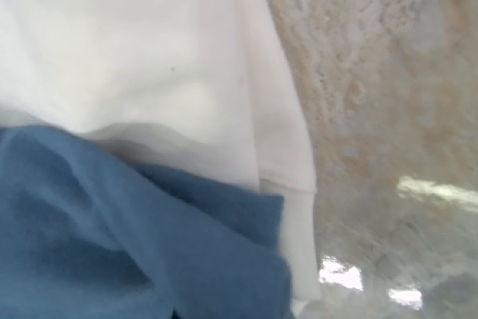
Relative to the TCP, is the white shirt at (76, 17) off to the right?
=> no
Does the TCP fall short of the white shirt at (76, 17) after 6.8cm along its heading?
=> no
